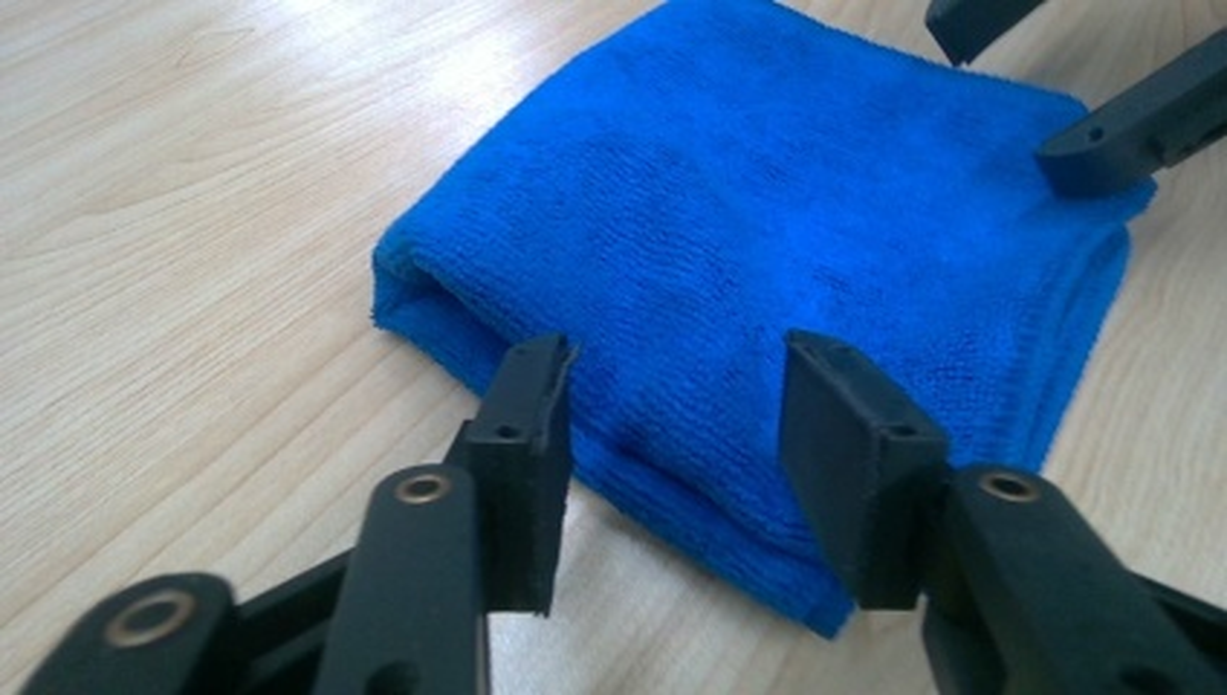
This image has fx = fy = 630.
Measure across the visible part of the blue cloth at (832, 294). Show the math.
Real span: about 13.9 cm
Endpoints: (551, 79), (1043, 455)
Apparent span = sqrt((1043 - 551)^2 + (455 - 79)^2) = 619 px
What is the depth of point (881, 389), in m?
0.079
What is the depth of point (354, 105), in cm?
21.2
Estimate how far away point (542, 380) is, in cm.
8.6
